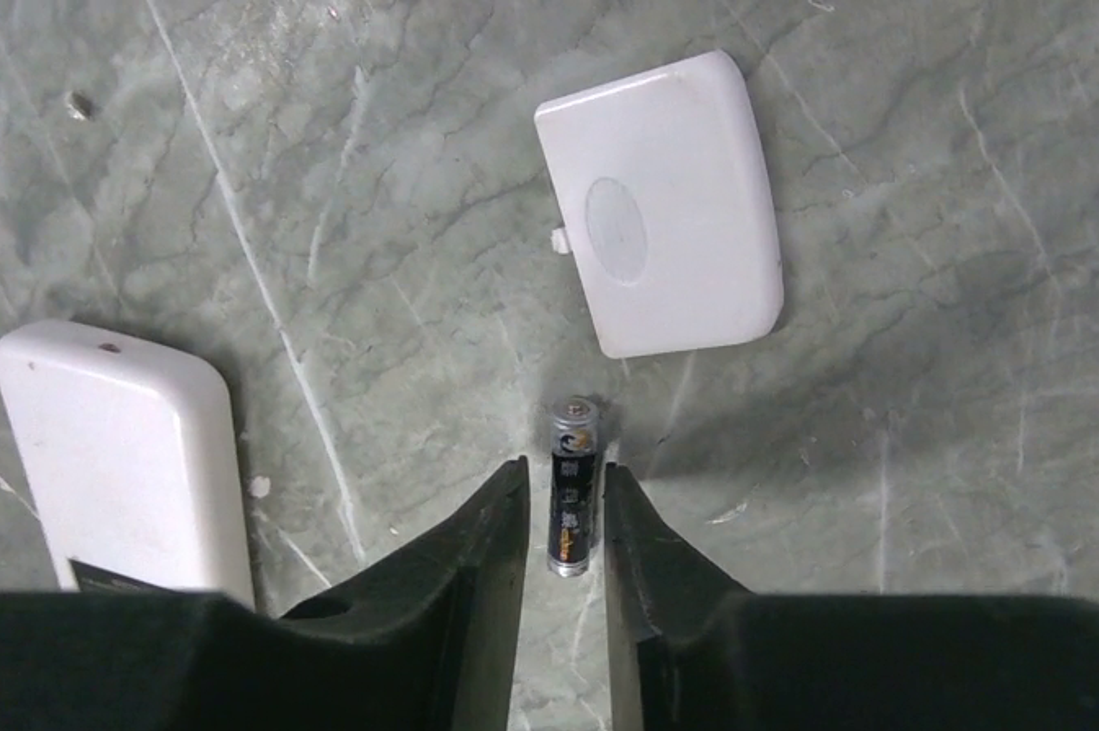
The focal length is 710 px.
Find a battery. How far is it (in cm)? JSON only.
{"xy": [572, 412], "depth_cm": 14.7}
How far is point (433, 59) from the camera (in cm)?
12.5
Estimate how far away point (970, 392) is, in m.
0.130
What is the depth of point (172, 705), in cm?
3.2
